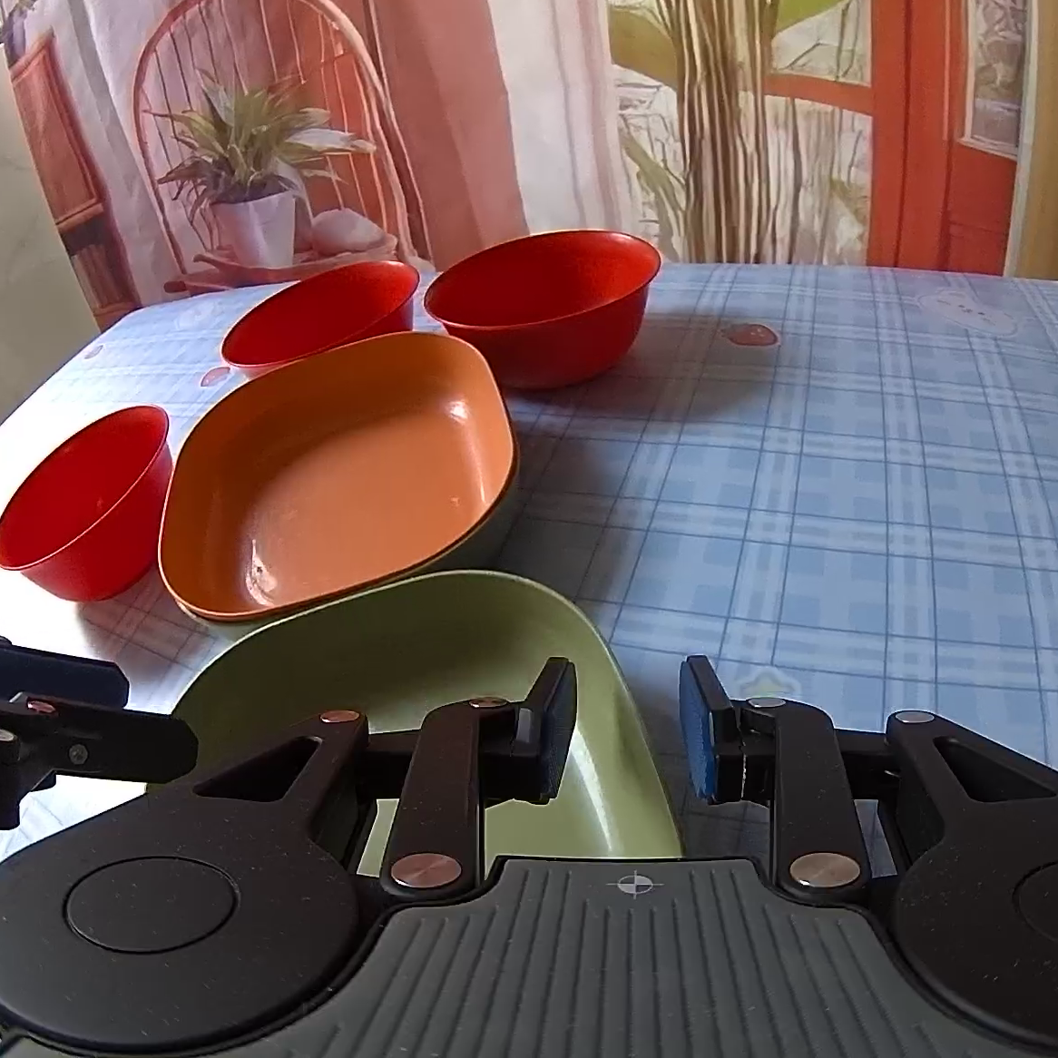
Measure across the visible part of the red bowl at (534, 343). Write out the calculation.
True span ≈ 9.2 cm
Edges: (445, 329), (646, 292)
Apparent span = √((646 - 445)² + (329 - 292)²) = 204 px
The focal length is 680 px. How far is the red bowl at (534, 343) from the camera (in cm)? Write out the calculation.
Distance from the camera = focal length · true span / apparent span = 680 · 9.2 / 204 = 30.7 cm
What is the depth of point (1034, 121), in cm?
35.0
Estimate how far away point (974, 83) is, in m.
0.351
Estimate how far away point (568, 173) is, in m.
0.514
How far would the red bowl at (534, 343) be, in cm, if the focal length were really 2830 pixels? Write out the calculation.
Distance from the camera = focal length · true span / apparent span = 2830 · 9.2 / 204 = 127.6 cm
